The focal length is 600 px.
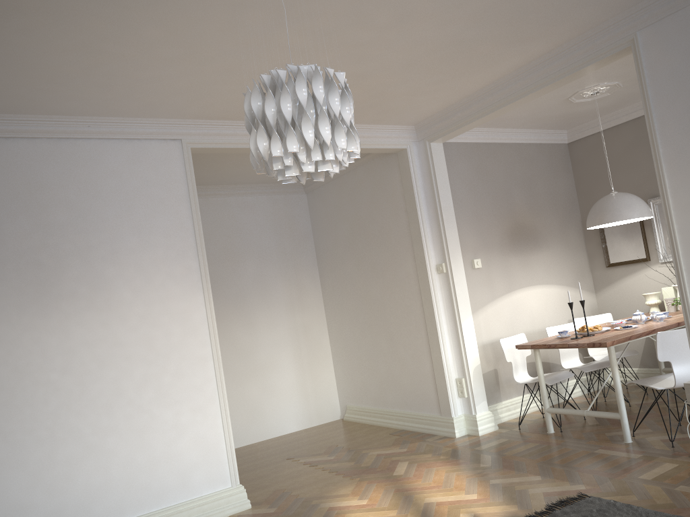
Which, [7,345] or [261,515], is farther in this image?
[261,515]

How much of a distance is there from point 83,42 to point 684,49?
328 cm

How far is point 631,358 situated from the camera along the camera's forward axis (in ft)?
20.5

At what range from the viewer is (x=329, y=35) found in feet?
10.8

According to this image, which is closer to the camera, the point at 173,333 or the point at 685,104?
the point at 685,104

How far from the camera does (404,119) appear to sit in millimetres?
5116

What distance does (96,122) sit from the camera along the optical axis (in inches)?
156

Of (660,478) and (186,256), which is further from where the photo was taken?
(186,256)

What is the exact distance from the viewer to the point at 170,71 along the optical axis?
343 cm

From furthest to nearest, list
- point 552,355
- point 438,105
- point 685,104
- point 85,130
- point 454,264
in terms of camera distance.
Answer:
point 552,355, point 454,264, point 438,105, point 85,130, point 685,104

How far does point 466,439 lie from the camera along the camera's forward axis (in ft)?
16.7

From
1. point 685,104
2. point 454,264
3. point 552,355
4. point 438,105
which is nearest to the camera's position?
point 685,104

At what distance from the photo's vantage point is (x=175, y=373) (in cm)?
408

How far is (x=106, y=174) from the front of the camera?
158 inches

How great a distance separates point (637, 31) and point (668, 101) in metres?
0.49

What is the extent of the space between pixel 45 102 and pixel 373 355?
153 inches

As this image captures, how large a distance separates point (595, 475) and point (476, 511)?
0.86 meters

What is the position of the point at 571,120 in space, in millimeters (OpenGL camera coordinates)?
(2304, 1503, -6070)

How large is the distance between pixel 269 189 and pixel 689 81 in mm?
4419

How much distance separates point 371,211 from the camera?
6.00 meters

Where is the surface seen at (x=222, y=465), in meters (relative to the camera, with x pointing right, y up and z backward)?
(-0.85, -1.38, -4.17)

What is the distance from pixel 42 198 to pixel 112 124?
668 millimetres

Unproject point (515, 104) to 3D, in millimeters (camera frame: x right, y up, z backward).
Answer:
(1306, 1255, -4568)
